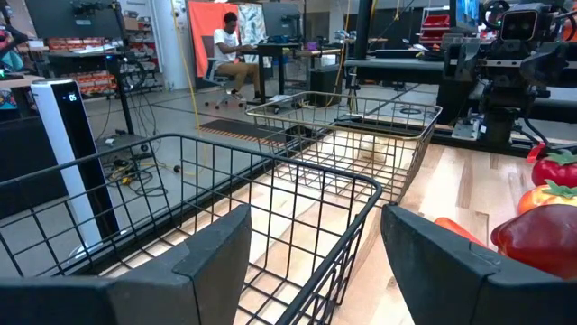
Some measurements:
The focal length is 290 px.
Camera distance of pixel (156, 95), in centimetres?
586.2cm

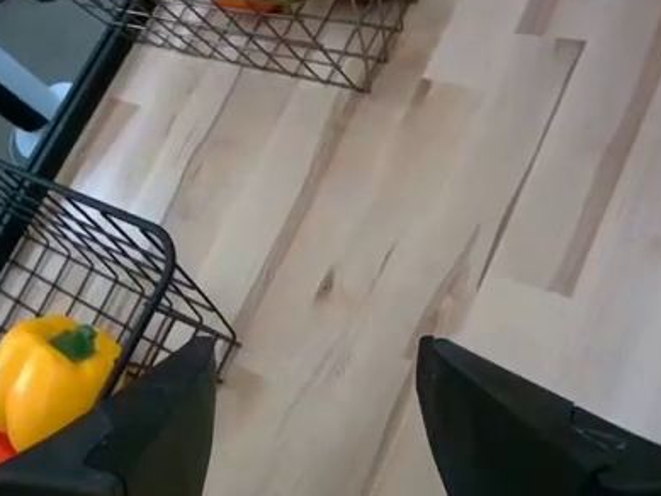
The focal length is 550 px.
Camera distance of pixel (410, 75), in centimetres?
38.2cm

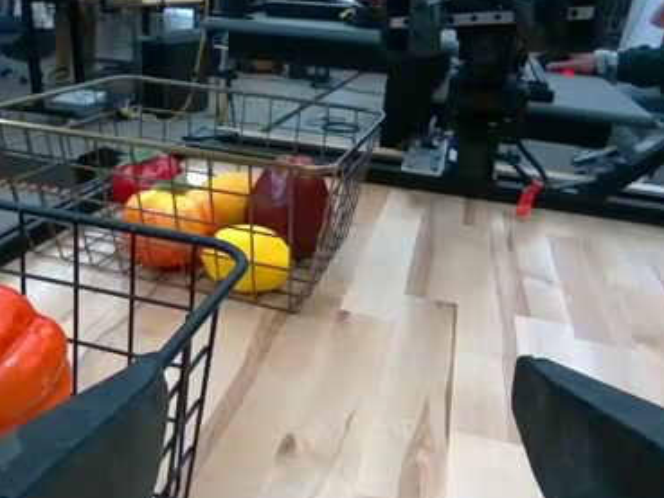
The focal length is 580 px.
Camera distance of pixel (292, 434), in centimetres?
31.7cm

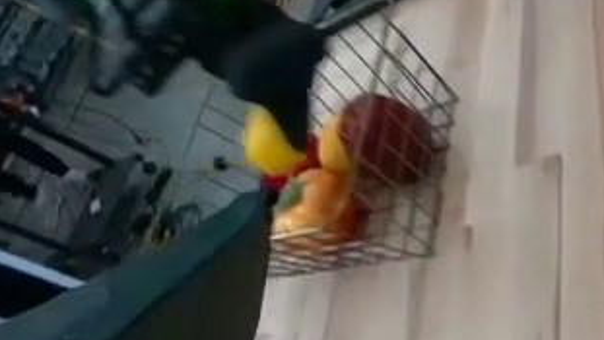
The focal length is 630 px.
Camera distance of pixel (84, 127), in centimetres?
450.3cm

